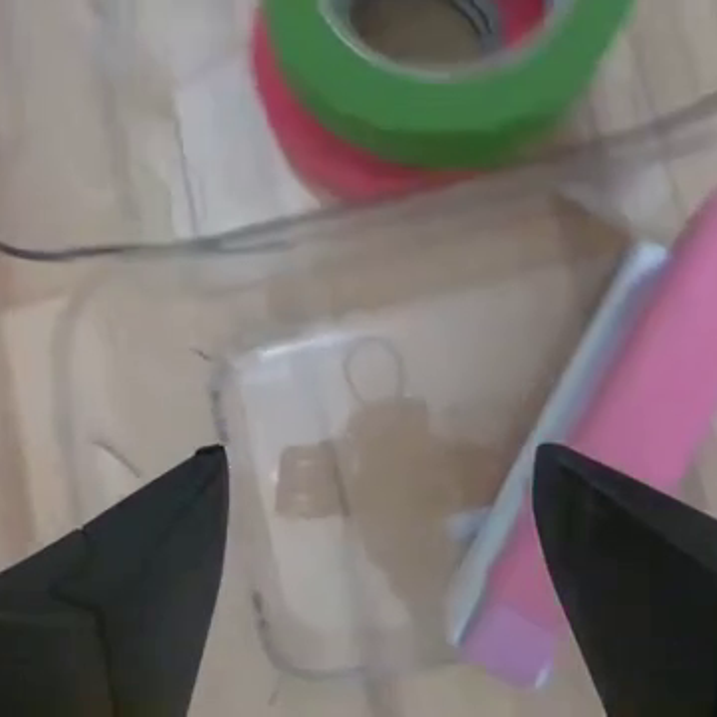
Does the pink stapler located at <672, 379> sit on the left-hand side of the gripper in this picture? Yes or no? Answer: No
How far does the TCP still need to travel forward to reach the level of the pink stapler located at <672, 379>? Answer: 0.077 m along the approach axis.
